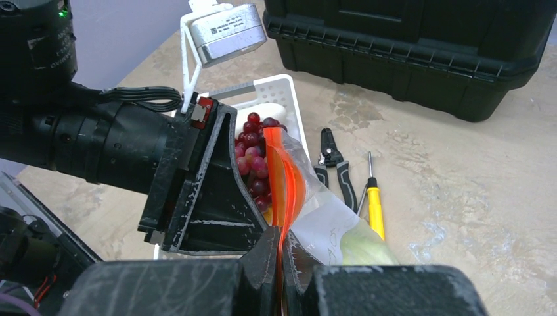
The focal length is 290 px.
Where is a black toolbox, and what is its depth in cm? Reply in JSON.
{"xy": [439, 52], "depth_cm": 37.5}
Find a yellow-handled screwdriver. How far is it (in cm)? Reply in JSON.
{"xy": [370, 189], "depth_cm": 40.8}
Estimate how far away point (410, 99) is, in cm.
48.5
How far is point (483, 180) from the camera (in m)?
0.40
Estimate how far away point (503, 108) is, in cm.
45.1
